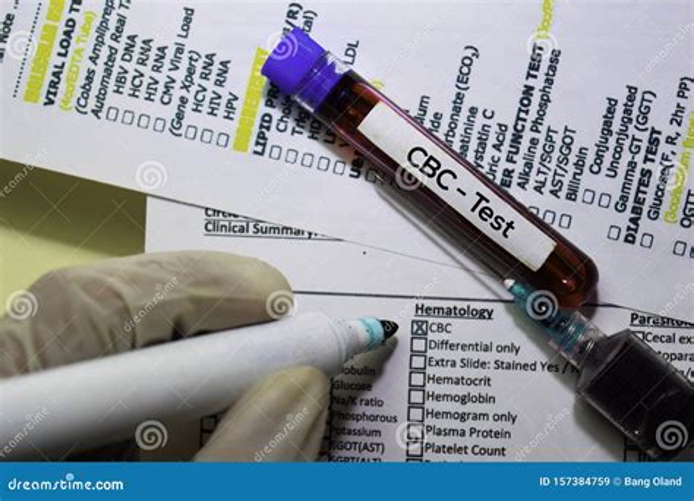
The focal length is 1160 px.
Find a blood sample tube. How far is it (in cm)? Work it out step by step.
Location: (432, 175)
Edges: (274, 49), (584, 298)
Apparent size = sqrt((584 - 274)^2 + (298 - 49)^2) = 398 px
True size ≈ 8.0 cm
Distance from the camera = focal length * true size / apparent size = 1160 * 8.0 / 398 = 23.3 cm
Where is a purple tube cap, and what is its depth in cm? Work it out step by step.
Location: (292, 60)
Edges: (275, 84), (309, 37)
Apparent size = sqrt((309 - 275)^2 + (84 - 37)^2) = 58 px
True size ≈ 1.2 cm
Distance from the camera = focal length * true size / apparent size = 1160 * 1.2 / 58 = 24.0 cm
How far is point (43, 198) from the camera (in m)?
0.248
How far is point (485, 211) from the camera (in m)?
0.232
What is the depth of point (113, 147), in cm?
24.2
